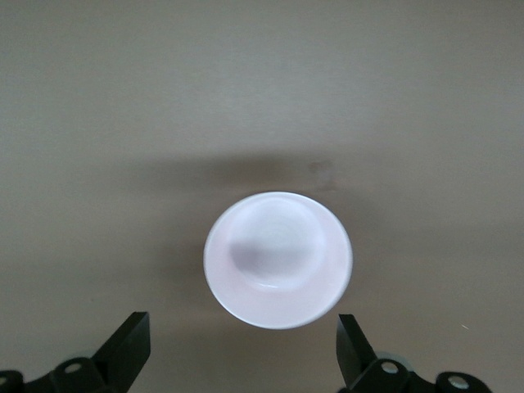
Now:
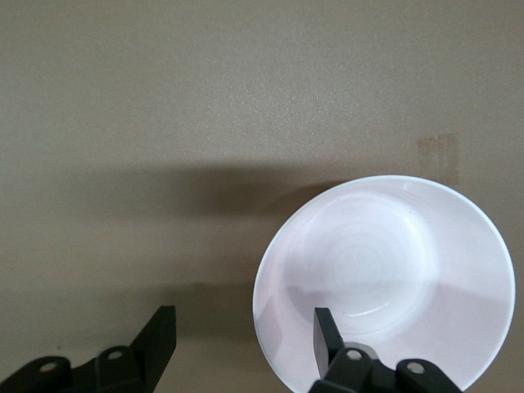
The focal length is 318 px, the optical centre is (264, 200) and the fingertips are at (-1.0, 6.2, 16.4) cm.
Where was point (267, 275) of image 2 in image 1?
[214, 243]
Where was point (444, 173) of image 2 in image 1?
[324, 183]
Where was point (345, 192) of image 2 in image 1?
[266, 197]
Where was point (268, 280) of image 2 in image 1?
[215, 246]
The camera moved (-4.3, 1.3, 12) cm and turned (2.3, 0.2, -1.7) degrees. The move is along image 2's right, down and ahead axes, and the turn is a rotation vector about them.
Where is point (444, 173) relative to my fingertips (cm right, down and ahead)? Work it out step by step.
Match in image 1: (324, 183)
Lens distortion: small
With the camera's turn undone = (324, 183) rotated by (-2.3, -0.2, 1.7) degrees = (323, 198)
Shift in x = 323 - 444 = -121 px
Pixels from centre = 323 - 264 = 59 px
Depth = (focal length * move right - pixels from centre * move ahead) / shift = (318 * (-4.3) - 59 * 12) / (-121) = (-1367.4 - 708) / (-121) = -2075.4 / (-121) = 17.2 cm
Right of the camera = (x - centre x) * depth / focal length = (444 - 264) * 17.2 / 318 = 9.7 cm
Down from the camera = (y - centre y) * depth / focal length = (173 - 200) * 17.2 / 318 = -1.5 cm
Offset = (right, down, depth) - fingertips = (9.7, -1.5, 17.2) - (-1.0, 6.2, 16.4) = (10.7, -7.7, 0.8) cm
If I closed now, would that point be between the fingertips? no
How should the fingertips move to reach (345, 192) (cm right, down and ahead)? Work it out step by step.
Match in image 1: (266, 197)
Lens distortion: small
With the camera's turn undone = (266, 197) rotated by (-2.3, -0.2, 1.7) degrees = (265, 210)
Shift in x = 265 - 345 = -80 px
Pixels from centre = 265 - 264 = 1 px
Depth = (focal length * move right - pixels from centre * move ahead) / shift = (318 * (-4.3) - 1 * 12) / (-80) = (-1367.4 - 12) / (-80) = -1379.4 / (-80) = 17.2 cm
Right of the camera = (x - centre x) * depth / focal length = (345 - 264) * 17.2 / 318 = 4.4 cm
Down from the camera = (y - centre y) * depth / focal length = (192 - 200) * 17.2 / 318 = -0.4 cm
Offset = (right, down, depth) - fingertips = (4.4, -0.4, 17.2) - (-1.0, 6.2, 16.4) = (5.4, -6.6, 0.8) cm
If I closed now, would that point be between the fingertips? no
